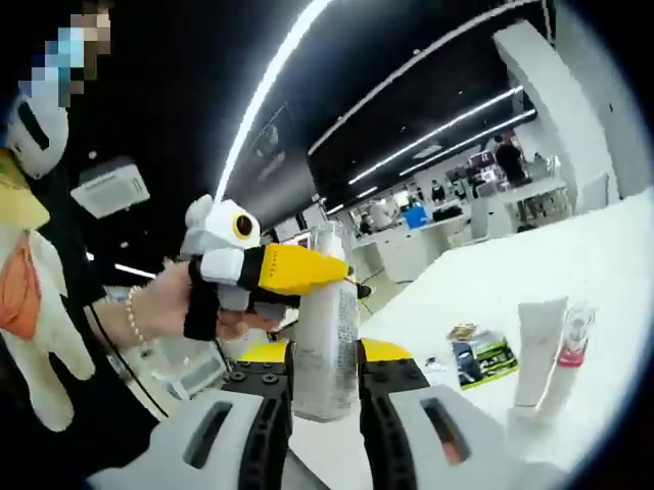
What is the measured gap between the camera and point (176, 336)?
0.572ft

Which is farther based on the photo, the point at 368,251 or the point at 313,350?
the point at 368,251

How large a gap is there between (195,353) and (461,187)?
18.555ft

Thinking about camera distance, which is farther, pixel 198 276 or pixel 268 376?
pixel 198 276

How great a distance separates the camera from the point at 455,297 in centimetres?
58.5

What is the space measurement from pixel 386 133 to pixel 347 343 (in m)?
4.52

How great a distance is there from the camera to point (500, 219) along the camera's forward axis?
5.460ft

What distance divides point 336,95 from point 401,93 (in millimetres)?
1111

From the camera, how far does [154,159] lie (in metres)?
1.93

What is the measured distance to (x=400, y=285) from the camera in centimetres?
306.7

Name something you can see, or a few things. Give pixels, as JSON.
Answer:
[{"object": "beaded bracelet", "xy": [132, 316]}]

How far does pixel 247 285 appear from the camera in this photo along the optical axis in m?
0.13

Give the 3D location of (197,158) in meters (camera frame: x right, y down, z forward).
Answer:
(-1.727, -1.189, 2.419)

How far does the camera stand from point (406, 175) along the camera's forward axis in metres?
5.72

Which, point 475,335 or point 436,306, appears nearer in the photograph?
point 475,335

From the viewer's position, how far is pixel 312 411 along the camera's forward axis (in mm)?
77

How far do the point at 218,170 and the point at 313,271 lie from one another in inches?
136.26

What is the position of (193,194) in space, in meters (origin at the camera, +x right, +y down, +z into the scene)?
(-2.242, -0.880, 3.162)
